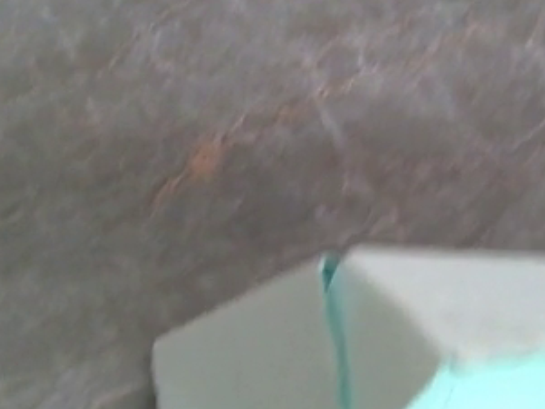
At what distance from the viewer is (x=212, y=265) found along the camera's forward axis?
26.1 centimetres

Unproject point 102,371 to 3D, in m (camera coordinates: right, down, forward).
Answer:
(-0.055, 0.055, 0.233)

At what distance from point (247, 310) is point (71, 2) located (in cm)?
15.8

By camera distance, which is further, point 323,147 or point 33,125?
point 323,147

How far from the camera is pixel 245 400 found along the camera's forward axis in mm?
176

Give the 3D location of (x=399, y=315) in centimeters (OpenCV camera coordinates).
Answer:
(2.3, 2.0, 12.7)

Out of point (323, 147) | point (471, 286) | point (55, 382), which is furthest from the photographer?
point (323, 147)

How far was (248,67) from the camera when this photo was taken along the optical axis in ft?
0.98

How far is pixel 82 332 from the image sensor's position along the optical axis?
9.25 inches

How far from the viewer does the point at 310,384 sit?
0.15 meters

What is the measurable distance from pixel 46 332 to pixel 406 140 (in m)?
0.17

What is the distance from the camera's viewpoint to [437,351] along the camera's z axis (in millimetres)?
117

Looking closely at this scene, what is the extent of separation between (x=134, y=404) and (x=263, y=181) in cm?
9.8

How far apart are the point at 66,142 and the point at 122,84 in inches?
1.29

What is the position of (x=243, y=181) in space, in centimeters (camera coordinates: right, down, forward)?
(-1.1, -0.9, 27.9)

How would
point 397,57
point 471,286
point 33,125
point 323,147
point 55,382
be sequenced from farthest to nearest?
1. point 397,57
2. point 323,147
3. point 33,125
4. point 55,382
5. point 471,286

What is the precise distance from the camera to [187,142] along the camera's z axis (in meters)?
0.27

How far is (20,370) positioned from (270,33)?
170 millimetres

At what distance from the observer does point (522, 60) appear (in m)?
0.37

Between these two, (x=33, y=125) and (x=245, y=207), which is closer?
(x=33, y=125)

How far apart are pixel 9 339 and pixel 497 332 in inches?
6.19

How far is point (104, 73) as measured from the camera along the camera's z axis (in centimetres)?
27.1

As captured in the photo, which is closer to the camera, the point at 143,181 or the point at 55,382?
the point at 55,382
